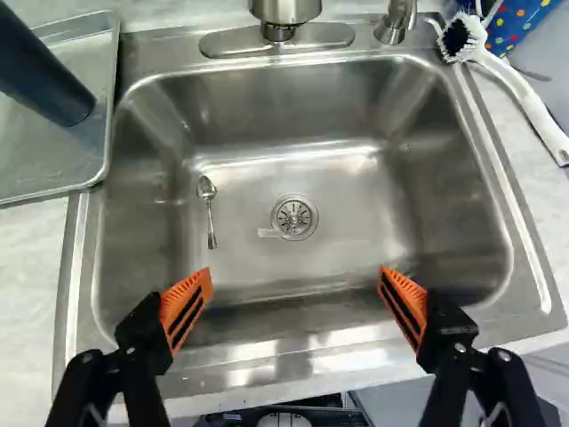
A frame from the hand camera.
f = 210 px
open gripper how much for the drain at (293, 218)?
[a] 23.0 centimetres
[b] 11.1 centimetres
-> b
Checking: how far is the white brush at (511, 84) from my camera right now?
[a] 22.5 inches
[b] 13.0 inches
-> b
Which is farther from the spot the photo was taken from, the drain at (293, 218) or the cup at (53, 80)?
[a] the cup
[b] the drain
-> b
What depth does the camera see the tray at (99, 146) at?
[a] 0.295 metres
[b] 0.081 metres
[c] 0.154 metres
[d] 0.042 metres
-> a
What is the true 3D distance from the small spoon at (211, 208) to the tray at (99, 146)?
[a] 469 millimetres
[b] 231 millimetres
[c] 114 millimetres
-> b
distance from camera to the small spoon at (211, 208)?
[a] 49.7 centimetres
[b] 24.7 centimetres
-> a
